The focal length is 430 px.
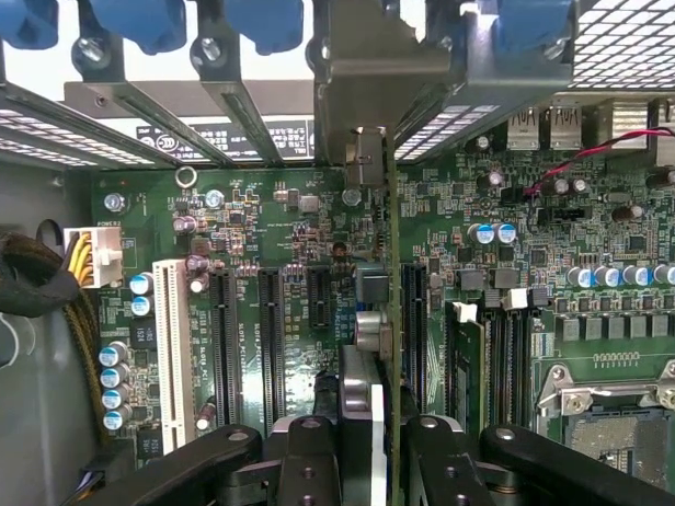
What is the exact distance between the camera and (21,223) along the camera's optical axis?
0.147 m

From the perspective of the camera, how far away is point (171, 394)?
0.576 ft

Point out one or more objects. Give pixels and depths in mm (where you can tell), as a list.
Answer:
- blue clips [263, 13]: 66 mm
- green motherboard [296, 239]: 185 mm
- gpu [390, 317]

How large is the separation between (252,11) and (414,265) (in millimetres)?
130

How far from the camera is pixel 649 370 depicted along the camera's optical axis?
0.648 ft

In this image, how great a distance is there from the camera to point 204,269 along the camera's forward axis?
179mm

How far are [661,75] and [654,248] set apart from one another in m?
0.089

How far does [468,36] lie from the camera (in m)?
0.076

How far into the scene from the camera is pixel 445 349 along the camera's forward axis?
0.631 feet

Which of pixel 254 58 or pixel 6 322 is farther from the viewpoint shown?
pixel 6 322

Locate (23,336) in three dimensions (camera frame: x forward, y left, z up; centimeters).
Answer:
(13.9, 10.3, -2.7)

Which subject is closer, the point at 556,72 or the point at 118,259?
the point at 556,72

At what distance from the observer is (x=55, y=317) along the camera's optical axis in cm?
16.4

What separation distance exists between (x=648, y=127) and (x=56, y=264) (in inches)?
8.81

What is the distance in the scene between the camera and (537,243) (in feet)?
0.627

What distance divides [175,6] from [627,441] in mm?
241

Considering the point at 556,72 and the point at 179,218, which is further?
the point at 179,218

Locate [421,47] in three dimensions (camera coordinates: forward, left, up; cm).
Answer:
(7.6, -1.5, 3.6)
